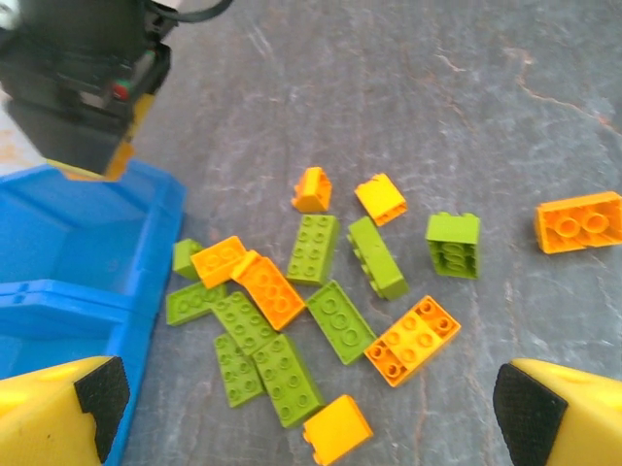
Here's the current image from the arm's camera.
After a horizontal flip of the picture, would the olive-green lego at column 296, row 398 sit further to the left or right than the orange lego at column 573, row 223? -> Right
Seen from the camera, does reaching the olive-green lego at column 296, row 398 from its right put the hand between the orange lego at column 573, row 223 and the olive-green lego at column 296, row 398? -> Yes
